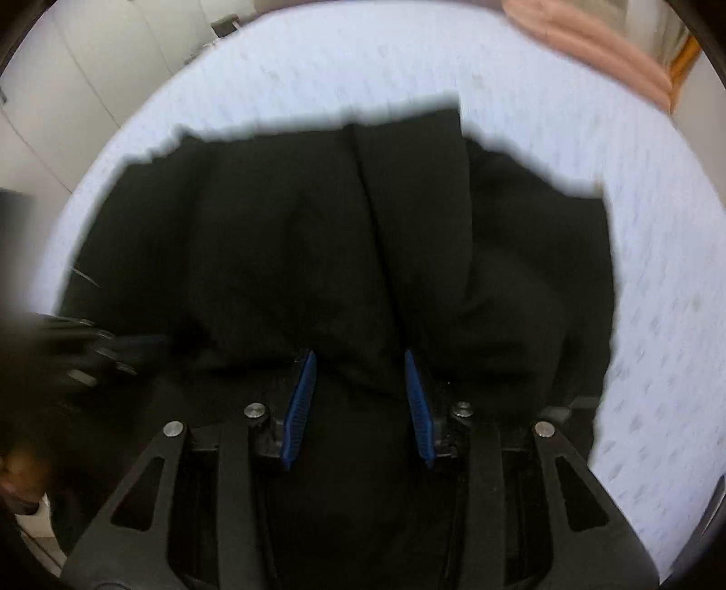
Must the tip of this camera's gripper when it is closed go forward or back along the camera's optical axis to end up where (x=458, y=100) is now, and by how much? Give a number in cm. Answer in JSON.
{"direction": "forward", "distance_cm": 18.7}

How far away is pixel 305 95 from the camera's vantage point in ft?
1.181

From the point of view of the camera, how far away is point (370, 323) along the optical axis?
11.6cm

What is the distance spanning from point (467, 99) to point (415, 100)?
0.084 metres

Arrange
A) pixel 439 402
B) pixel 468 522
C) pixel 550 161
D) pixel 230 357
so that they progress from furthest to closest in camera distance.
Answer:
pixel 550 161, pixel 230 357, pixel 439 402, pixel 468 522

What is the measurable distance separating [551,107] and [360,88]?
0.339 metres

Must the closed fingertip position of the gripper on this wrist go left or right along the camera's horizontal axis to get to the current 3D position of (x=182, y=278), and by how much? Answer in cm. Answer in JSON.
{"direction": "left", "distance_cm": 9.7}

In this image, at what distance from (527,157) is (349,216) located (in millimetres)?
278

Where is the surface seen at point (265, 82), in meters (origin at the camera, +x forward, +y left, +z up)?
(0.432, 0.201, 0.449)

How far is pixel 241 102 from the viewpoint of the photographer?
0.395 metres

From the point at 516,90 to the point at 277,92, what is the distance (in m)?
0.436

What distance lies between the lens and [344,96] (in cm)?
34.1

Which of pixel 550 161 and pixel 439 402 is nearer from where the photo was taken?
pixel 439 402

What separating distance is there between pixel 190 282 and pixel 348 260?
8.5cm

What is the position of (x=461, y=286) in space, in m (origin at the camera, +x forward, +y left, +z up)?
(0.107, -0.041, 0.004)

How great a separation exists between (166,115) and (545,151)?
84.6cm

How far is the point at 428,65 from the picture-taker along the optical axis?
0.387 meters

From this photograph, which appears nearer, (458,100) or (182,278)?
(182,278)

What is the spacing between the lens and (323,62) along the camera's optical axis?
1.450ft

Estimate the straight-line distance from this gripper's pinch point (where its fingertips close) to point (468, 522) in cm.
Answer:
9.3

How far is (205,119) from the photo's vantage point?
39.4 cm

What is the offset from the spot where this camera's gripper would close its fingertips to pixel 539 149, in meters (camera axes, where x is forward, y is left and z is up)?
(0.133, -0.227, 0.221)

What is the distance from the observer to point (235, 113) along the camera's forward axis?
37.3 cm

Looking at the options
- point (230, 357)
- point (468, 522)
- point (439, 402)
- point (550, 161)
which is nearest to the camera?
point (468, 522)

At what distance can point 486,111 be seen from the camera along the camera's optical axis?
0.301 meters

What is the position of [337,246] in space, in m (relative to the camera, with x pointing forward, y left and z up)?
(0.118, 0.010, 0.021)

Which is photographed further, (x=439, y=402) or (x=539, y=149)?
(x=539, y=149)
